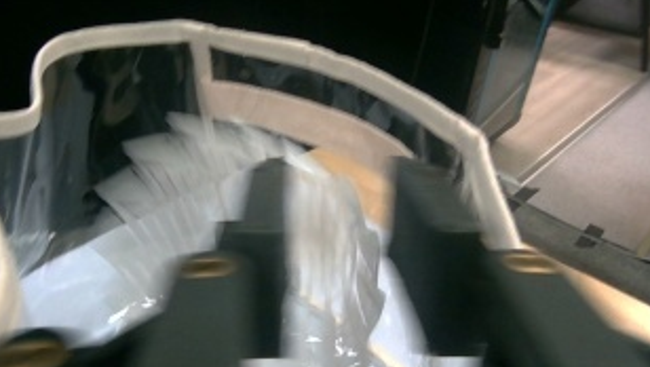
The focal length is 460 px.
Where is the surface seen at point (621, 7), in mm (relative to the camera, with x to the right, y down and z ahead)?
(1736, -1030, 2794)

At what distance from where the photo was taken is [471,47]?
1357mm

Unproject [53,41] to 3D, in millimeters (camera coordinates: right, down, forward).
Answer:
(-154, -81, 258)

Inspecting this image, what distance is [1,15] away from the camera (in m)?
0.775

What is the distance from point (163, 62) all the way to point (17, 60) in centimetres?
71.9

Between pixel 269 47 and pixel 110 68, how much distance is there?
0.108m

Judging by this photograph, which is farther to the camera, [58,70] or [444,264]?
[58,70]

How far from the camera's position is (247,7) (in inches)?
48.41

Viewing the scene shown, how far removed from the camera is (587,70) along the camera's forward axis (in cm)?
275.0

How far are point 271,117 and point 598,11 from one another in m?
3.210

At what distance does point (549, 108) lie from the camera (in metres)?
2.309

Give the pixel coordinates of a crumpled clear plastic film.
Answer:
(326, 239)

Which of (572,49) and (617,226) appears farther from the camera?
(572,49)

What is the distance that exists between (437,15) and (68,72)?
1140mm

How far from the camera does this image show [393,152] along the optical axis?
24.6 cm

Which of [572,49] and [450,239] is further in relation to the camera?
[572,49]

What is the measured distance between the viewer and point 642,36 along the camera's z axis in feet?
9.266

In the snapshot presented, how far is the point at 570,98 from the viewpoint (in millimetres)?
2412
